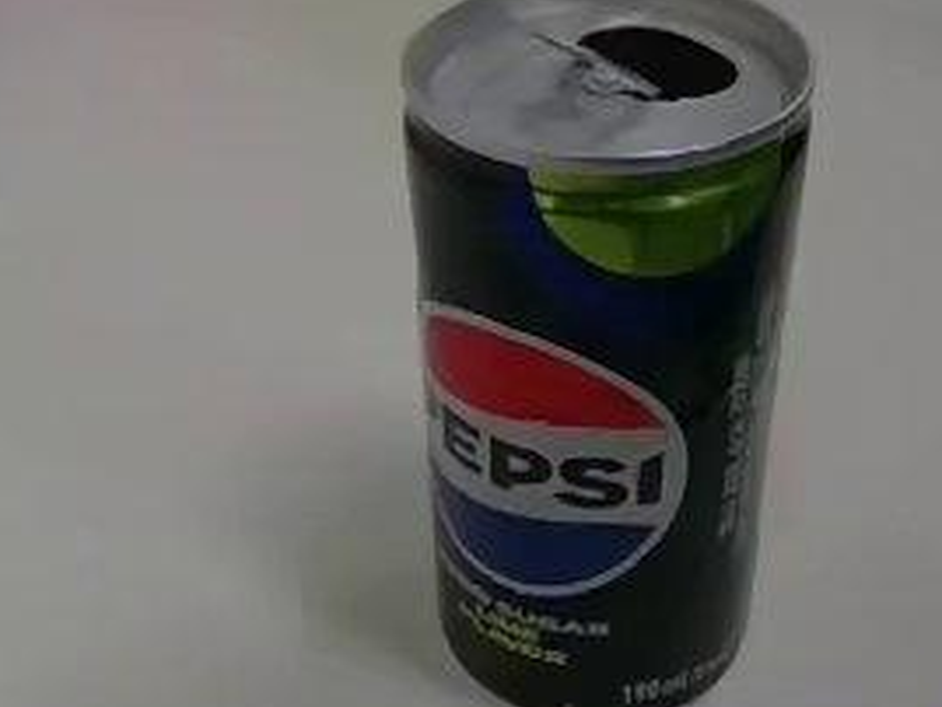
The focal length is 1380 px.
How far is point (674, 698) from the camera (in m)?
0.214
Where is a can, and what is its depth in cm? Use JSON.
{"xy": [607, 229], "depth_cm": 15.9}
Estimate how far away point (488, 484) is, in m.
0.191
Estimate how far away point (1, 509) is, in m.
0.258
